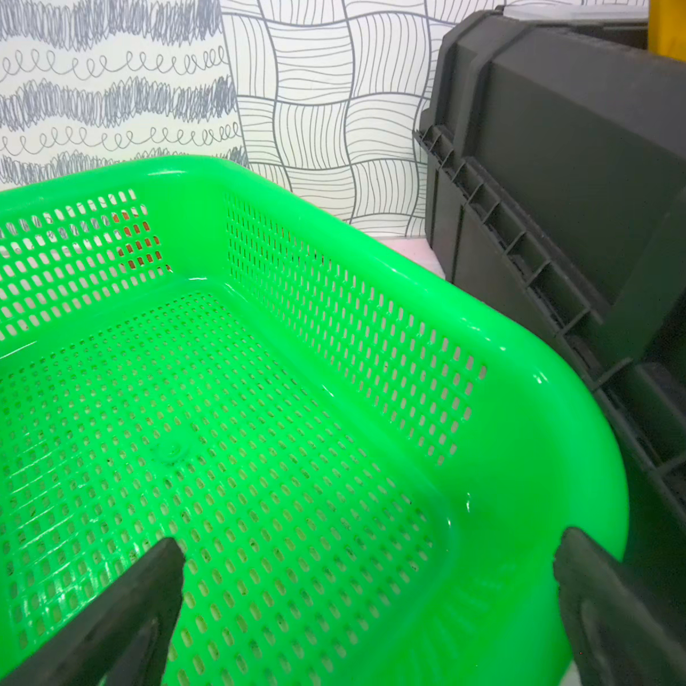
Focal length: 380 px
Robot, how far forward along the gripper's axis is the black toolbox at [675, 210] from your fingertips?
0.053 metres
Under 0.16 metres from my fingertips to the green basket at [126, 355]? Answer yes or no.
No
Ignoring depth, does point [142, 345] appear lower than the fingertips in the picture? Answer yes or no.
No
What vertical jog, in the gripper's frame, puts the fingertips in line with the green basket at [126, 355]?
Down: 0.053 metres
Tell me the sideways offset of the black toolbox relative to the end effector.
Right: 0.090 metres
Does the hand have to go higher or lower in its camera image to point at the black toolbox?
Up
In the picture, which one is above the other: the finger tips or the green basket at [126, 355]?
The green basket at [126, 355]
